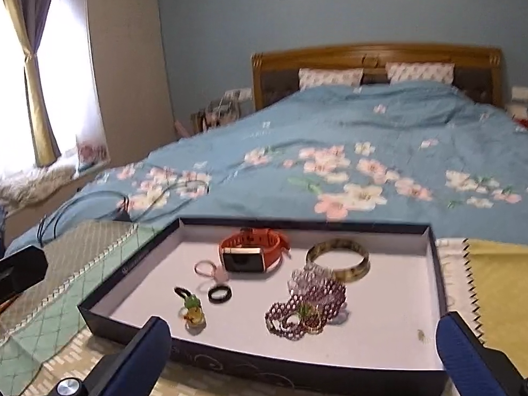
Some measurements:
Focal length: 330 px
Measured across, the orange watch @ (253, 259) comes to 6.7 cm.
The camera sees the orange watch @ (253, 259) at a depth of 31.6 cm.
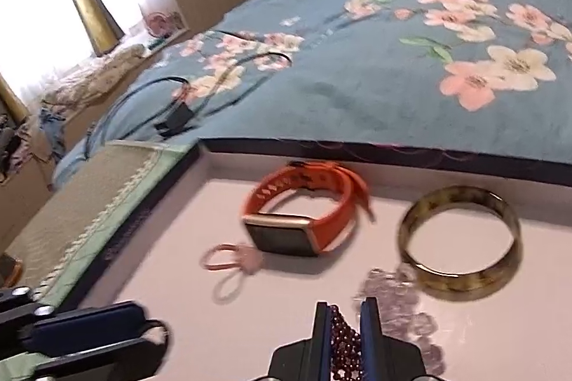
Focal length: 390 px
The camera sees the orange watch @ (292, 235) at a depth of 20.0 cm.
